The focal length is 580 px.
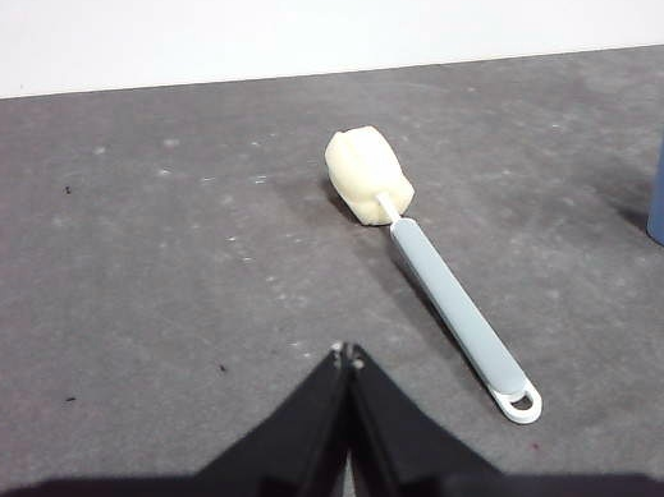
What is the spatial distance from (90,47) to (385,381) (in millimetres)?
701

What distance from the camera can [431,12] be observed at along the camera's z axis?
81.8cm

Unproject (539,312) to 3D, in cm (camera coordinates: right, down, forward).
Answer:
(12.7, 3.9, 35.3)

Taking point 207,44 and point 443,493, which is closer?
point 443,493

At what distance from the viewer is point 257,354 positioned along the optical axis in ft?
1.036

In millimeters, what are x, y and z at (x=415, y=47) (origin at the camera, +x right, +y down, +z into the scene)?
(120, -290, 837)

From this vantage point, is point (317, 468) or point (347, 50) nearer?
point (317, 468)

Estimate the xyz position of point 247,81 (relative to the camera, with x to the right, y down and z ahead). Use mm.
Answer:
(-110, -219, 761)

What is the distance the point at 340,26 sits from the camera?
78.2 cm

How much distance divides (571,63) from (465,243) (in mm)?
598

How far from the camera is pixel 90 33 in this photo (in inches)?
26.84

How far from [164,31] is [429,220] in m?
0.448

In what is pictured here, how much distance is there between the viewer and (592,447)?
266 mm

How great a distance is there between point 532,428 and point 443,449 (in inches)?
8.41

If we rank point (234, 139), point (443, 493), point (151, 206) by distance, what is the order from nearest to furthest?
point (443, 493) → point (151, 206) → point (234, 139)

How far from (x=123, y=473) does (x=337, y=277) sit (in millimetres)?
176

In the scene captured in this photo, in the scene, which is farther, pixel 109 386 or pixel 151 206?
pixel 151 206

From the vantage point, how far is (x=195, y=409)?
0.928 feet

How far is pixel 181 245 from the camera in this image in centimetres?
41.2

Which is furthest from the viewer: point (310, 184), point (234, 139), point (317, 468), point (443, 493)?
point (234, 139)

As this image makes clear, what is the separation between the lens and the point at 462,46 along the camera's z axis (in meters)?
0.865

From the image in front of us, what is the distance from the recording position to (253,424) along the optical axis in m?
0.275

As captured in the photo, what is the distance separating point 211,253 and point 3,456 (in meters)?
0.179
